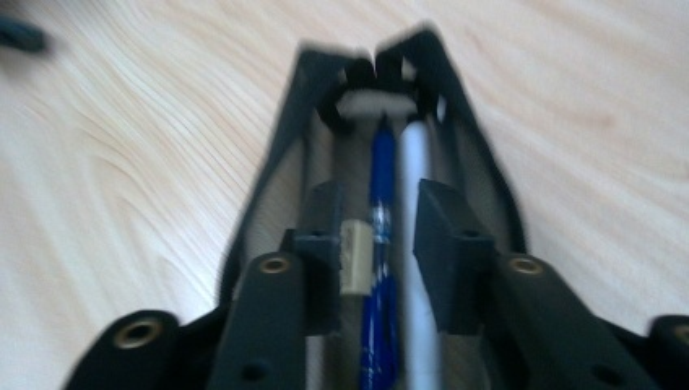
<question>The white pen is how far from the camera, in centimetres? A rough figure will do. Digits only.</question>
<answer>18</answer>
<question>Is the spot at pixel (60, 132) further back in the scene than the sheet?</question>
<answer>no sheet in view</answer>
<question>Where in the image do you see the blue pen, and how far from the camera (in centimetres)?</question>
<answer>(382, 171), 18 centimetres</answer>
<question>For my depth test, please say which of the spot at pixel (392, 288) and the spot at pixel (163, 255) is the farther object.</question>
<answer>spot at pixel (163, 255)</answer>
